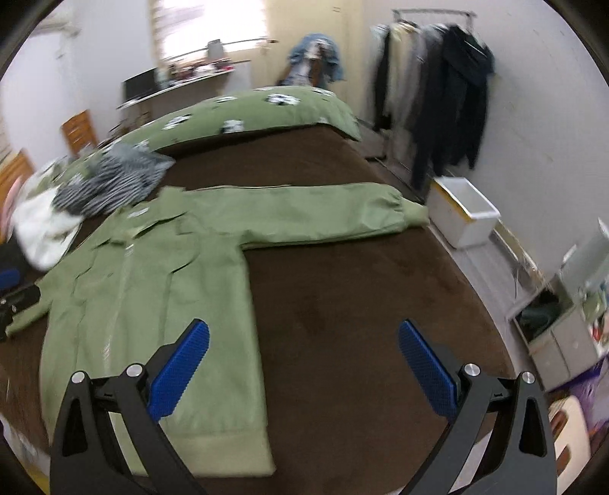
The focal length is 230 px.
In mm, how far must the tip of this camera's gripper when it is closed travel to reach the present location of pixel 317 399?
171

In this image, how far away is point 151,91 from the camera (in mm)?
1395

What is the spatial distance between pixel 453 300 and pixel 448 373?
303mm

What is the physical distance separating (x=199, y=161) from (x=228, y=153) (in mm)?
104

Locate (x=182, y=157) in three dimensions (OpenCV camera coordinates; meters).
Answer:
(-0.445, -0.352, 0.723)

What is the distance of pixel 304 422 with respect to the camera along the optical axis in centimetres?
21.5

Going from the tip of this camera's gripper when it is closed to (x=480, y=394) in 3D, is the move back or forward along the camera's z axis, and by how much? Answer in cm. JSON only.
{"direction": "back", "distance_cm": 8.1}

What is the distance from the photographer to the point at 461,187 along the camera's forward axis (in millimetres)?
992

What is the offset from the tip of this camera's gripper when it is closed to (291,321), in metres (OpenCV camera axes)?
(-0.017, 0.057, 0.181)

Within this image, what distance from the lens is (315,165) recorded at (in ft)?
1.96

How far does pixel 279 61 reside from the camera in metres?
1.61

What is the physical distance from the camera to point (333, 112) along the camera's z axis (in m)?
0.78

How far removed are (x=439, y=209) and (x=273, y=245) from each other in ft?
3.11

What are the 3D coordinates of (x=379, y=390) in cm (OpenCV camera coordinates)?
(9.1, 16.4, 23.5)

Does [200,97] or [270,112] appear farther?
[200,97]

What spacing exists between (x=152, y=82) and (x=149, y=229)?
1.99 meters

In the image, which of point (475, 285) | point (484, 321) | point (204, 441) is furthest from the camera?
point (475, 285)

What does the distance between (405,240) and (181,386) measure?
15.83 inches

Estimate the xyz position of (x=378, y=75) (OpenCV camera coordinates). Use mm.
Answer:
(402, -947, 935)

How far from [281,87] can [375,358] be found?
1051 mm

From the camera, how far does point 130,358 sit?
246mm

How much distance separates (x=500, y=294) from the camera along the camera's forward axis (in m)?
0.76

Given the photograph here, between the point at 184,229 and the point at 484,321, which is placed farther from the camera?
the point at 184,229

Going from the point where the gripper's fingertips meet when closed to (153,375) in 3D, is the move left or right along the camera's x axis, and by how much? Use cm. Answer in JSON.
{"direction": "left", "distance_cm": 5.6}

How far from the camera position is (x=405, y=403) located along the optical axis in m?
0.22

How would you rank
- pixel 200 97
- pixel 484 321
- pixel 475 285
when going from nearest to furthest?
pixel 484 321
pixel 475 285
pixel 200 97

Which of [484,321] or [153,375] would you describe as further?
[484,321]
